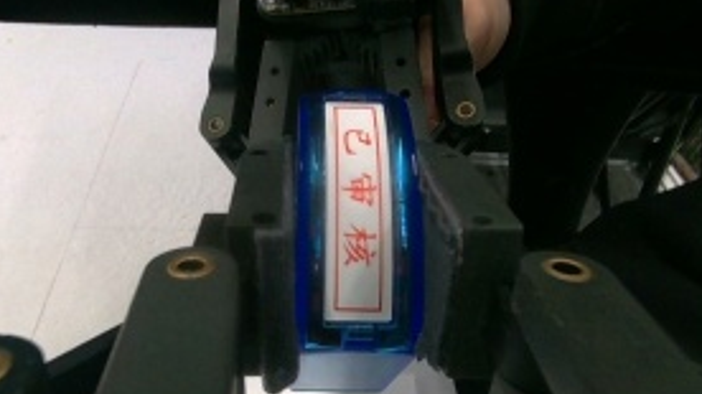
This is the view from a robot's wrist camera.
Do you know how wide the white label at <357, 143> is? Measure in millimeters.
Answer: 13 mm
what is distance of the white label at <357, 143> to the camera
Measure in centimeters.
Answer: 11.1 cm
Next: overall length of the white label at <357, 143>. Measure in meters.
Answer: 0.046 m
